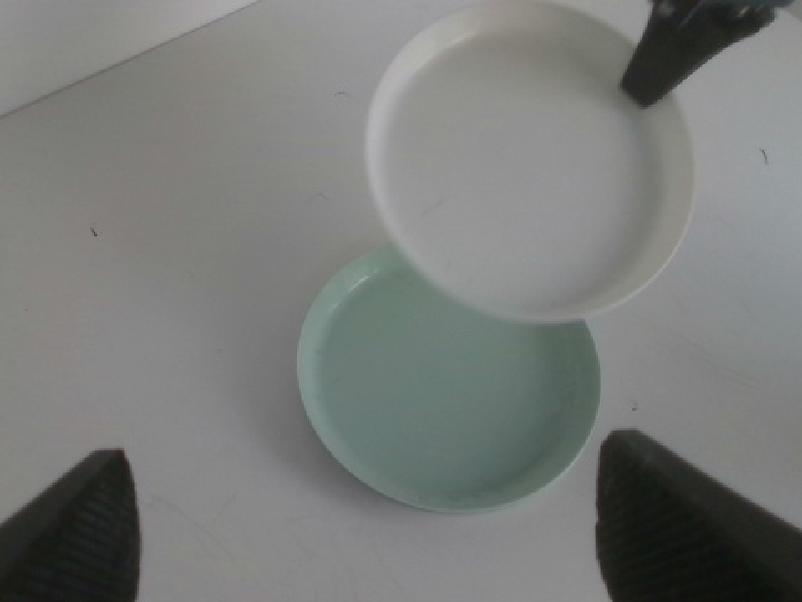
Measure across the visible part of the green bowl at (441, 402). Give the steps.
True size ≈ 18.4 cm
Edge pixels: (301, 337), (581, 447)
Apparent size = sqrt((581 - 301)^2 + (447 - 337)^2) = 301 px
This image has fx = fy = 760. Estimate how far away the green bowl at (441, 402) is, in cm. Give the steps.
Depth = focal length * true size / apparent size = 760 * 18.4 / 301 = 46.5 cm
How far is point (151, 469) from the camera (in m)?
0.458
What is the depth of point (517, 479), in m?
0.447
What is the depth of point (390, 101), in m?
0.412
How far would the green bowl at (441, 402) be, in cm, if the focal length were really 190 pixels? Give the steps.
Depth = focal length * true size / apparent size = 190 * 18.4 / 301 = 11.6 cm
